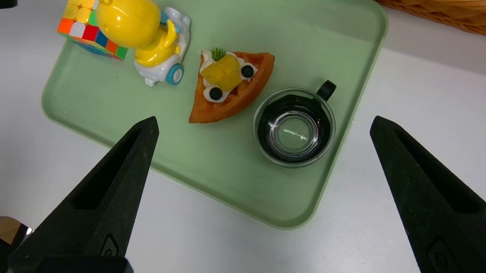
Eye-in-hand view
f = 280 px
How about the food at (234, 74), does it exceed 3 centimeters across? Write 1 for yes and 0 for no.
1

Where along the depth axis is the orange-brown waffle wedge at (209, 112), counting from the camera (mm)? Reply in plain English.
The camera sees the orange-brown waffle wedge at (209, 112) at a depth of 296 millimeters.

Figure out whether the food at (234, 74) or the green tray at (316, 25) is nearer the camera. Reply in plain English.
Out of the green tray at (316, 25) and the food at (234, 74), closest to the camera is the food.

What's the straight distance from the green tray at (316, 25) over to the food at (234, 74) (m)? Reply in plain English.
The distance separating the green tray at (316, 25) and the food at (234, 74) is roughly 0.125 meters.

